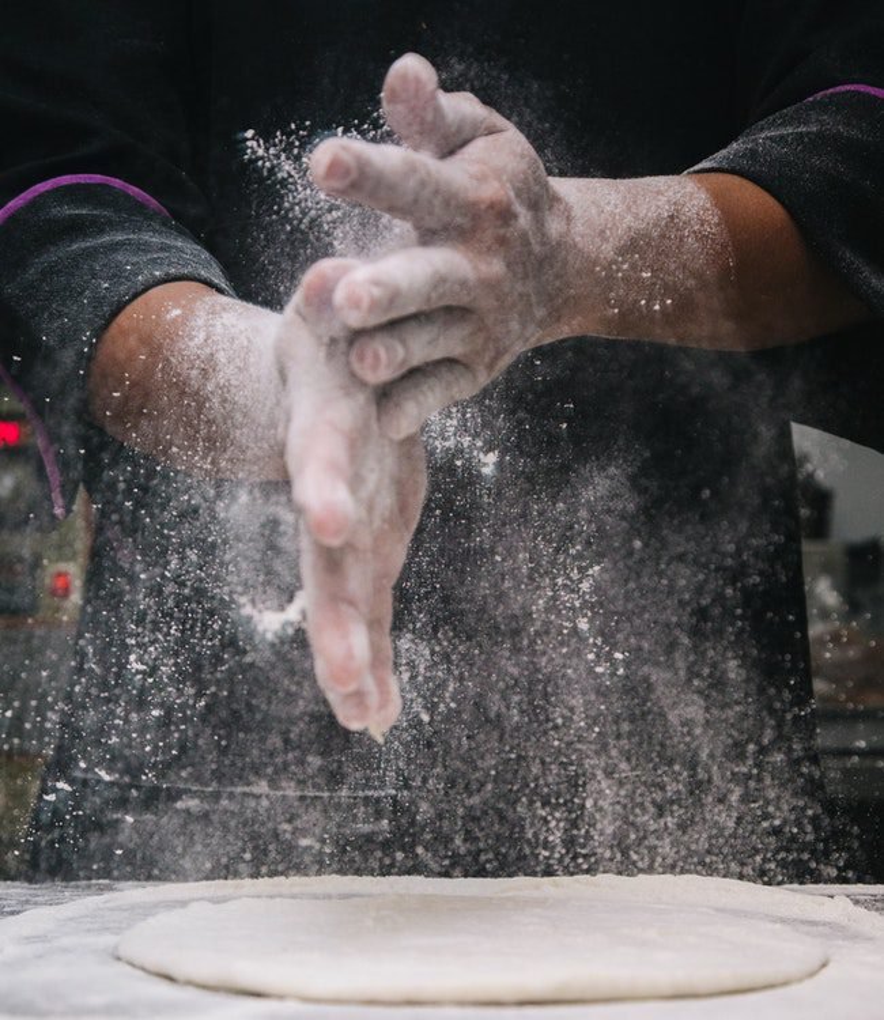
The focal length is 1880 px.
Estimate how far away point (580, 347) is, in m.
1.134
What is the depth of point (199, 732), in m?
1.159
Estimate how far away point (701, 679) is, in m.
1.130
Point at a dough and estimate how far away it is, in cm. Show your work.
Pixel: (482, 941)
Opposite edges: (117, 947), (824, 947)
Apparent span = 824 − 117 = 707 px
Actual span ≈ 30.0 cm
Distance = focal length × actual span / apparent span = 1880 × 30.0 / 707 = 79.8 cm
